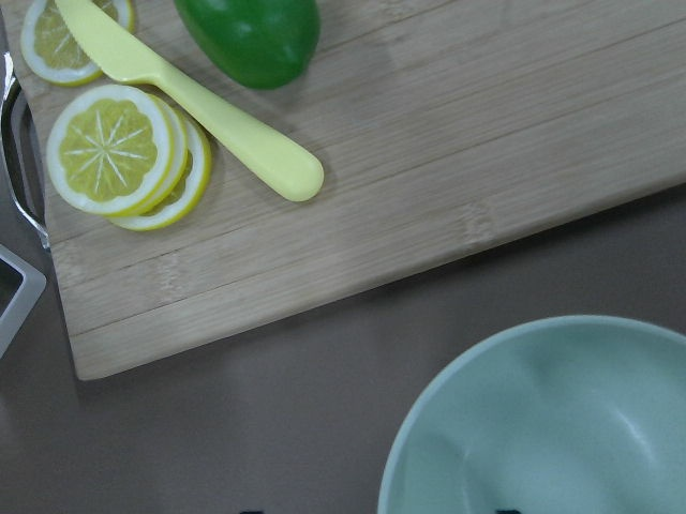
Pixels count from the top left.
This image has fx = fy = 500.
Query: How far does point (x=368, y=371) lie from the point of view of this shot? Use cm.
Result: About 22.0 centimetres from the camera.
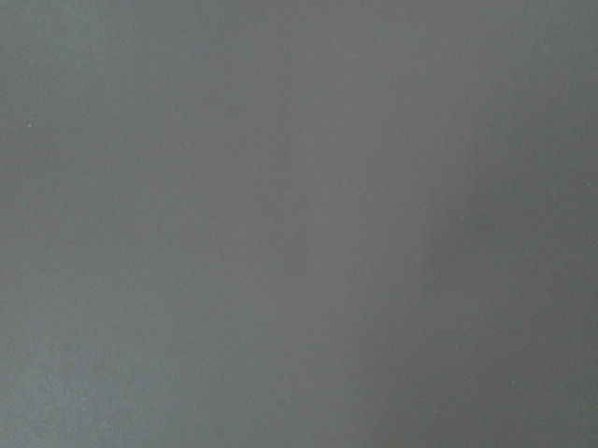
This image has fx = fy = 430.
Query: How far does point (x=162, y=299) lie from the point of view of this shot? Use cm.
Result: About 25.8 centimetres from the camera.
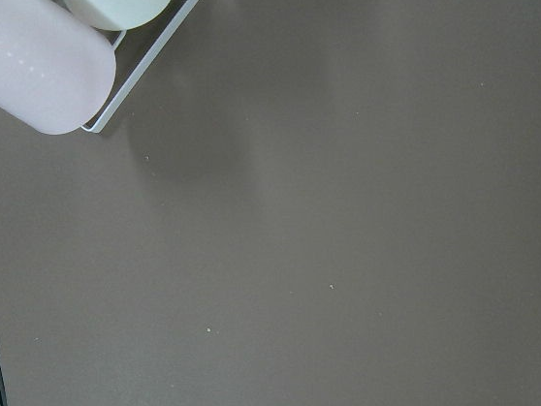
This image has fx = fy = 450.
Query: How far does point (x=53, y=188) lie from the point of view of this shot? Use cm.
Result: About 39.0 centimetres from the camera.
